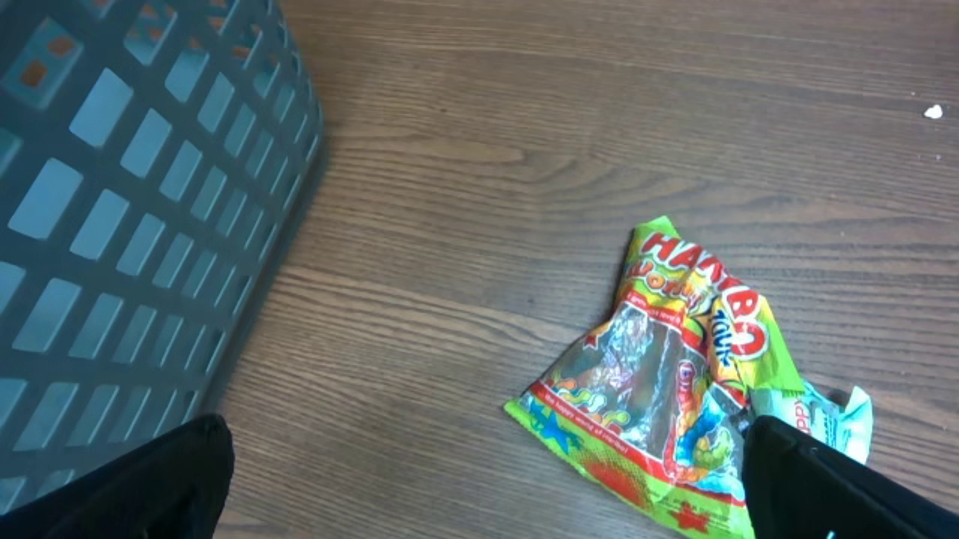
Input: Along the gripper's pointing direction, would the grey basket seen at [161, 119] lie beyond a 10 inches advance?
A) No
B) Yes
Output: A
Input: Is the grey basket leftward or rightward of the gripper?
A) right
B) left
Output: B
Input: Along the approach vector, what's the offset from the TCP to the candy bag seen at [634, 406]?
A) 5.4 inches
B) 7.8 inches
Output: A
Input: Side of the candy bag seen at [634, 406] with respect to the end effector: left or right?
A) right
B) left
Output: A
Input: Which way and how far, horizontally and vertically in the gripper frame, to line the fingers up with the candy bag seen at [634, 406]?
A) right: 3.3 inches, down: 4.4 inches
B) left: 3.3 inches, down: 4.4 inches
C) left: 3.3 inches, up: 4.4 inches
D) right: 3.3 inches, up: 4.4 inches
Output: A
